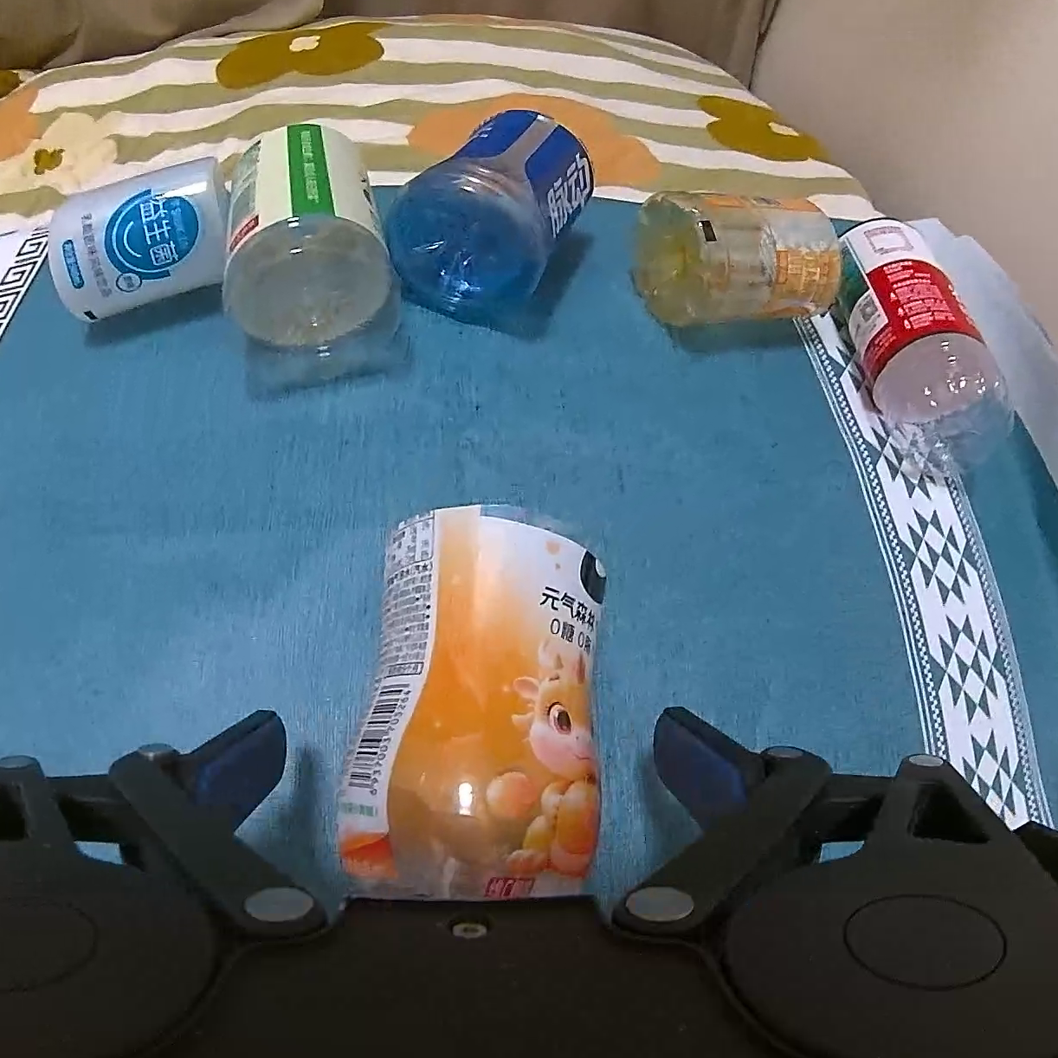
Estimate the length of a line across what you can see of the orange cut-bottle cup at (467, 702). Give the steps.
Physical span ≈ 4.7 cm
Edge pixels: (371, 700), (592, 705)
Span in pixels = √((592 - 371)² + (705 - 700)²) = 221 px
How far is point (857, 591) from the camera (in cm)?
21.9
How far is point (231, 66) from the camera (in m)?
0.680
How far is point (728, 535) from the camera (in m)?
0.226
